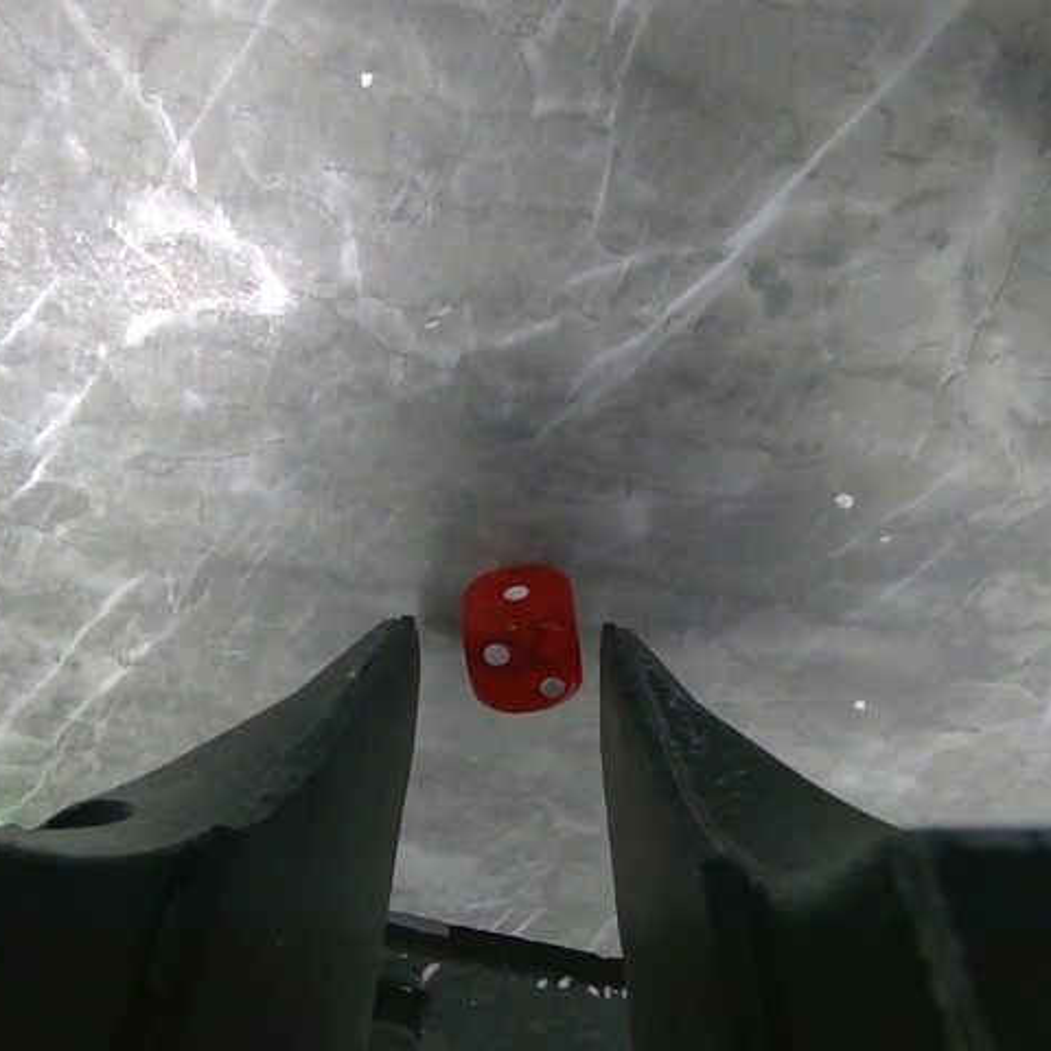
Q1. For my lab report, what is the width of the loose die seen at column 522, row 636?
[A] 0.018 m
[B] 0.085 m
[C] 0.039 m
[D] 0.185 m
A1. A

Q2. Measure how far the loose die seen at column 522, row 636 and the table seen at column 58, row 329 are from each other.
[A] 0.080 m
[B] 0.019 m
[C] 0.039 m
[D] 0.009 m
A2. A

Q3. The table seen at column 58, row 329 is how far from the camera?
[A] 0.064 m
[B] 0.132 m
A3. B

